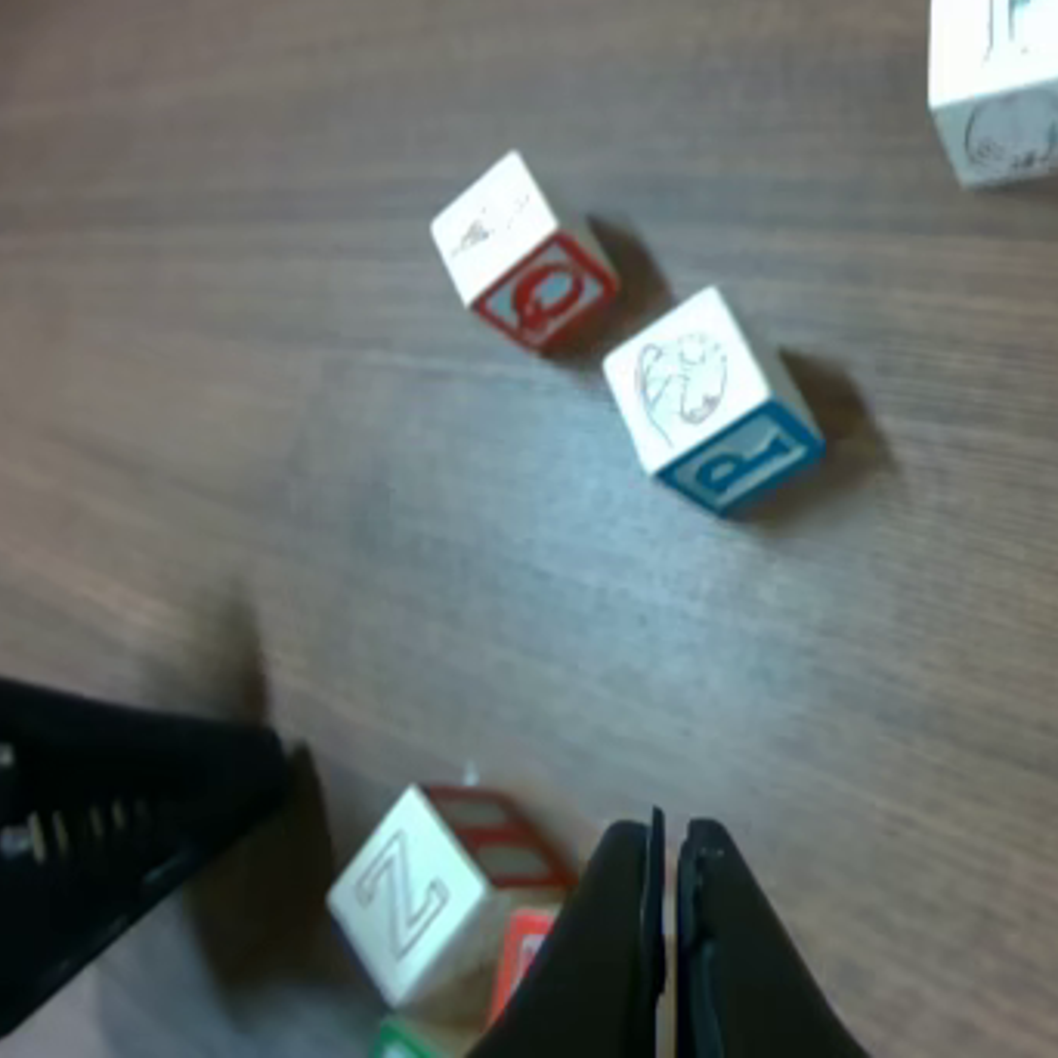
Operator: Does the red-faced cube at (530, 267) measure over 0.02 m across? Write 1 for yes and 0 for no.
Robot: 1
Operator: Does the blue-faced cube at (709, 397) appear to the left or to the right of the red-faced cube at (530, 267) in the frame?
Robot: right
